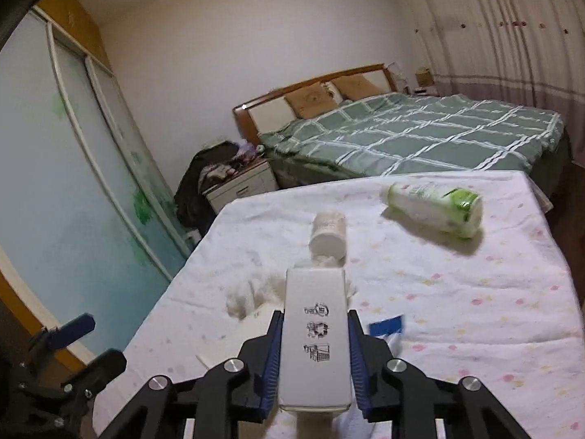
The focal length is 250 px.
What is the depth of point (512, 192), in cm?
28.4
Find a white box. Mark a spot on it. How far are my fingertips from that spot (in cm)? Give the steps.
Where the fingertips would meet: at (316, 325), depth ≈ 12.9 cm
White box: at (315, 351), depth ≈ 9.2 cm
Forward = object depth − fingertip depth = 9.2 − 12.9 = -3.7 cm
Right of the fingertips ≈ -0.1 cm
Down from the fingertips ≈ 0.0 cm
Straight-line distance = √(forward² + right² + down²) = √((-3.7)² + (-0.1)² + 0.0²) = 3.7 cm
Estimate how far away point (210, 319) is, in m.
0.320
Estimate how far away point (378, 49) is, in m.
2.238
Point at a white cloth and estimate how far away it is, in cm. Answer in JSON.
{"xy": [490, 307], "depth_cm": 19.9}
